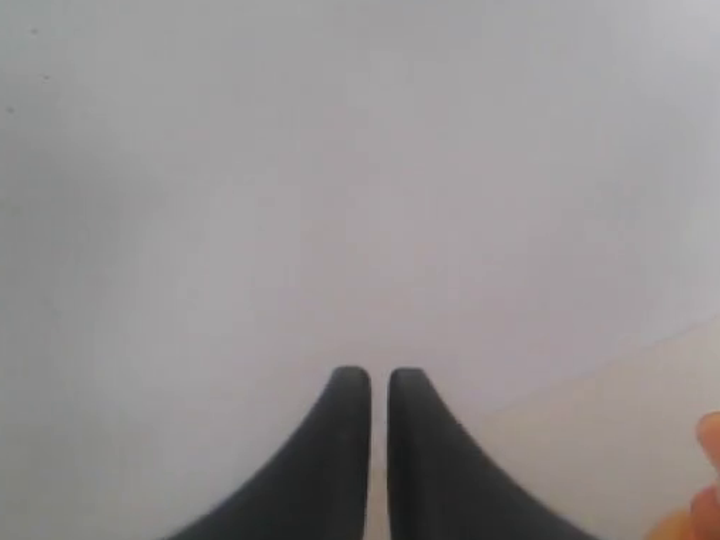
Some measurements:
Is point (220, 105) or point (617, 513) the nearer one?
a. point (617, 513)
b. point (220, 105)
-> b. point (220, 105)
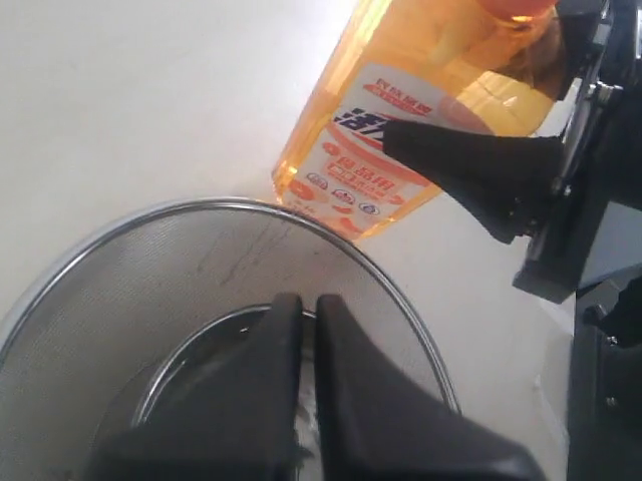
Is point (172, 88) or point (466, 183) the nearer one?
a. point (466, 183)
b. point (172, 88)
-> a. point (466, 183)
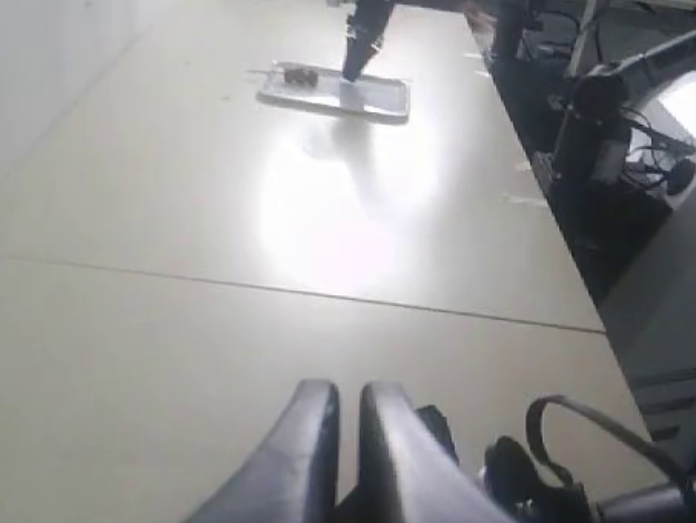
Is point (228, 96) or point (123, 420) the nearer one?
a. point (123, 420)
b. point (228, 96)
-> a. point (123, 420)
